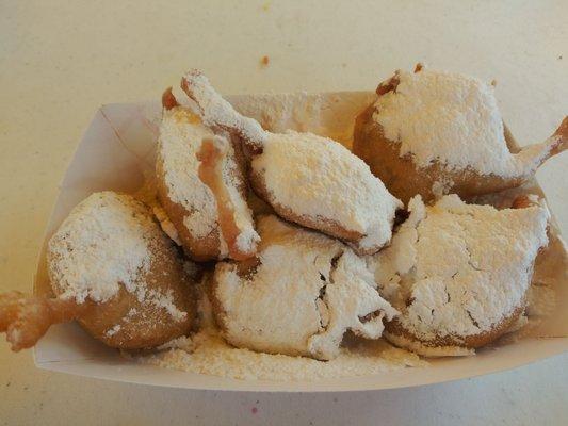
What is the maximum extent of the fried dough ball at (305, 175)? 3.4 in
